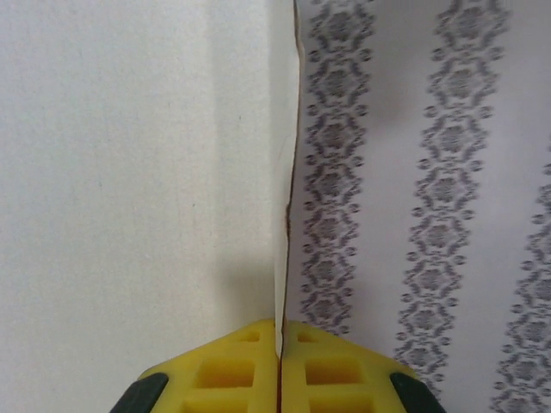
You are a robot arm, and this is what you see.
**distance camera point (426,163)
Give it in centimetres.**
39.8 centimetres

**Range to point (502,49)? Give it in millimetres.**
353 millimetres

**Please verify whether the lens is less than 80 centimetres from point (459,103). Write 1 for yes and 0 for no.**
1

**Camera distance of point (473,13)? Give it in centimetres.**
34.8 centimetres

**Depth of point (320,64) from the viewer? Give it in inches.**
15.3 inches

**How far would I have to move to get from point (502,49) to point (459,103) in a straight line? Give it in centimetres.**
6.5 centimetres

